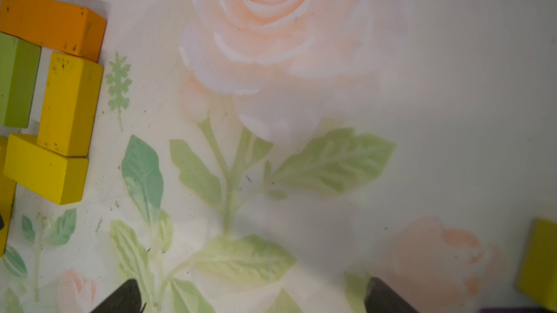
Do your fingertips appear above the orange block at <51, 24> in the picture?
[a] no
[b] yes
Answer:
[a] no
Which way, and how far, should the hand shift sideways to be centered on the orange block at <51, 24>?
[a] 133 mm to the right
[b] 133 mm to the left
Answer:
[b] 133 mm to the left
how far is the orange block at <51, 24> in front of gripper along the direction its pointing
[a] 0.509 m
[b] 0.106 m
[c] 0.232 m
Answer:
[b] 0.106 m
